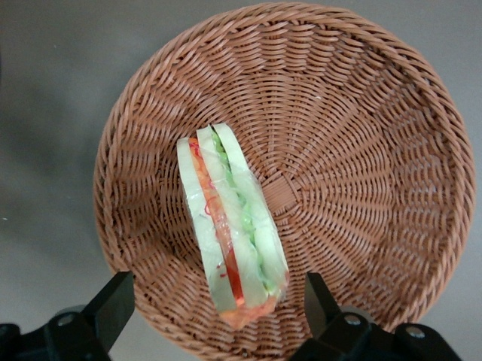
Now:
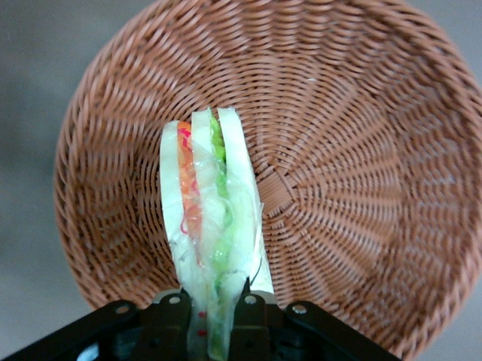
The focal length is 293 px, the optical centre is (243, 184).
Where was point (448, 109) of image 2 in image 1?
[433, 130]
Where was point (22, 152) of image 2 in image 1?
[60, 148]
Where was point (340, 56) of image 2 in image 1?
[343, 79]
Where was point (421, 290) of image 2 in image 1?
[404, 284]
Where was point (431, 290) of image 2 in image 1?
[412, 284]
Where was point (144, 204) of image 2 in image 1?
[166, 198]
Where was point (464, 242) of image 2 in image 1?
[442, 244]
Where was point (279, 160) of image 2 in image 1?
[287, 166]
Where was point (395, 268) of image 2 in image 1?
[383, 265]
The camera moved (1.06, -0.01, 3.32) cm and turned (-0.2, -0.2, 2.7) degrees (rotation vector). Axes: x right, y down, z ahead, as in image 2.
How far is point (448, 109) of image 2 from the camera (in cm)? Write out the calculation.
In image 1: (433, 130)
Lens distortion: small
With the camera's turn undone = (433, 130) rotated by (0.2, 0.2, -2.7) degrees = (432, 120)
Shift in x = 432 - 448 = -16 px
Pixels from centre = 432 - 243 = 189 px
Depth = (focal length * move right - pixels from centre * move ahead) / shift = (293 * 1.06 - 189 * 3.32) / (-16) = (310.58 - 627.48) / (-16) = -316.9 / (-16) = 19.8 cm
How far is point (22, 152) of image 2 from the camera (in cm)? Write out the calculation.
In image 1: (60, 148)
Lens distortion: small
With the camera's turn undone = (60, 148) rotated by (0.2, 0.2, -2.7) degrees = (60, 156)
Shift in x = 60 - 22 = 38 px
Pixels from centre = 60 - 243 = -183 px
Depth = (focal length * move right - pixels from centre * move ahead) / shift = (293 * 1.06 - (-183) * 3.32) / 38 = (310.58 - (-607.56)) / 38 = 918.14 / 38 = 24.2 cm
